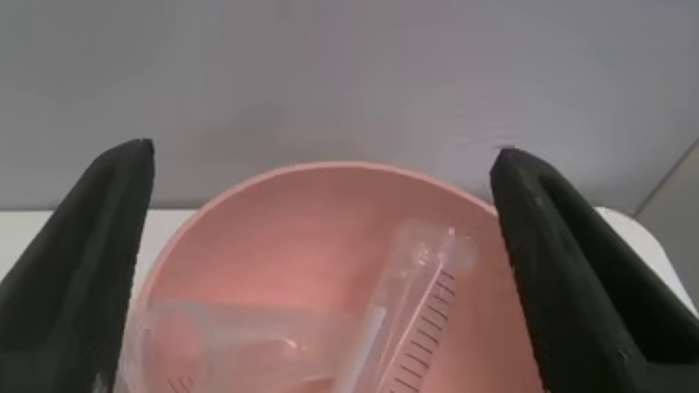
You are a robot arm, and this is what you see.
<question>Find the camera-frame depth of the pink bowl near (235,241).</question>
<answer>Depth: 23 centimeters.</answer>
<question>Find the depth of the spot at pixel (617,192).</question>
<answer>Depth: 35 centimeters.</answer>
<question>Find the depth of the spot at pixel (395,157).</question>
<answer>Depth: 30 centimeters.</answer>
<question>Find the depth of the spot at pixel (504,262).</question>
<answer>Depth: 23 centimeters.</answer>
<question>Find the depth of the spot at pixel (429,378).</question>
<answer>Depth: 24 centimeters.</answer>
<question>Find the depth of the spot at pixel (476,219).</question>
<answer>Depth: 23 centimeters.</answer>
